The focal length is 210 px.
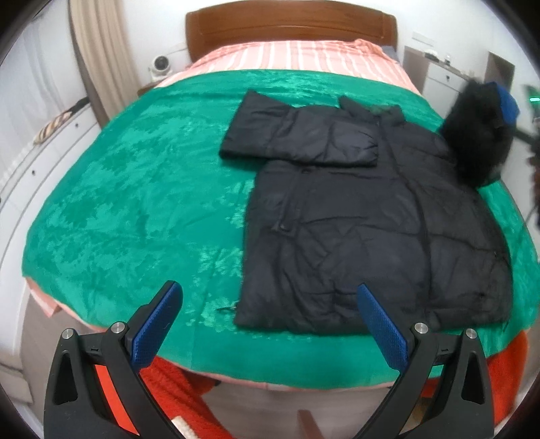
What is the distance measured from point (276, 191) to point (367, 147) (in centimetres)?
19.8

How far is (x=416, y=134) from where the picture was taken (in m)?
0.432

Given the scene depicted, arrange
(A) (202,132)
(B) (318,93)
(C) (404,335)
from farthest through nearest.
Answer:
(B) (318,93) > (A) (202,132) > (C) (404,335)

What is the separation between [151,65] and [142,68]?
0.336 m

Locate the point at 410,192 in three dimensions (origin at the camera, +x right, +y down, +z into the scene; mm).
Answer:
(235, -53, 284)

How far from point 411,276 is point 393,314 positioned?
0.602 feet

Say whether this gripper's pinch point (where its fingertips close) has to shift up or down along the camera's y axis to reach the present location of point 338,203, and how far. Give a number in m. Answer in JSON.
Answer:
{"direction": "up", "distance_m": 0.064}

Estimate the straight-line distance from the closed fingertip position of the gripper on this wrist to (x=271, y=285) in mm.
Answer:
102

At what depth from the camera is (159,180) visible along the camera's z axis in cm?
39.4

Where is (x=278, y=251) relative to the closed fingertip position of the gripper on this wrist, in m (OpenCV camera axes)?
(0.013, -0.002, 0.125)

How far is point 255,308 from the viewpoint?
0.707ft

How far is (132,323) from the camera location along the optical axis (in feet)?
0.226

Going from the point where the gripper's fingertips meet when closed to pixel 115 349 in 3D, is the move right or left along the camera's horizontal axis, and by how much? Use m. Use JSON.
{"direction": "left", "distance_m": 0.057}

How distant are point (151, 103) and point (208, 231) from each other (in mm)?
860

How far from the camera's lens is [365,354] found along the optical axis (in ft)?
0.653

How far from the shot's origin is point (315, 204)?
28.7 centimetres

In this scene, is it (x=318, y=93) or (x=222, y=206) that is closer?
(x=222, y=206)

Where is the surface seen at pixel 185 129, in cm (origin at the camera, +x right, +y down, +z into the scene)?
(-23.4, -26.8, 51.3)

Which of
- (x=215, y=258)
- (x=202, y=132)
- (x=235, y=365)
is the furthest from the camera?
(x=202, y=132)

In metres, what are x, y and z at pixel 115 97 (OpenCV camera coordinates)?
(-1.533, -1.273, 1.364)

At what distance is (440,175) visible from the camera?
0.300m

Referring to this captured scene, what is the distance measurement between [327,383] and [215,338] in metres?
0.150

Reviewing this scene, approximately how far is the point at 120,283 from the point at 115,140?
57.7 centimetres

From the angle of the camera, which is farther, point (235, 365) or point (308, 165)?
point (308, 165)

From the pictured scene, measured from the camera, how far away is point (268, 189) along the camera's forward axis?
0.321 m

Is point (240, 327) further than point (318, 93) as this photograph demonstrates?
No

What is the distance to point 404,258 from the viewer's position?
0.729 feet
